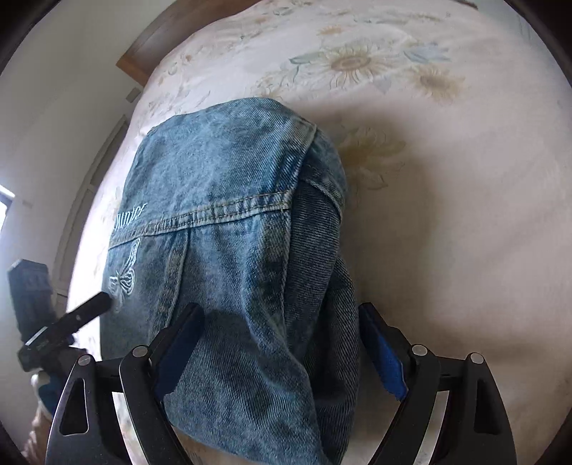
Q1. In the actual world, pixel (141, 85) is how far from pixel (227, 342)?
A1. around 2025 mm

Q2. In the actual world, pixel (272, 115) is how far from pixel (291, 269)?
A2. around 86 mm

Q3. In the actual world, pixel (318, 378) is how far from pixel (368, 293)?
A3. around 52 mm

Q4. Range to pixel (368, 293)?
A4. around 111 mm

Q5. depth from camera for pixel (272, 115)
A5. around 109 mm

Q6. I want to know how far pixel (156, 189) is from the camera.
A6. around 149 mm

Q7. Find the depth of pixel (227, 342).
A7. around 88 mm

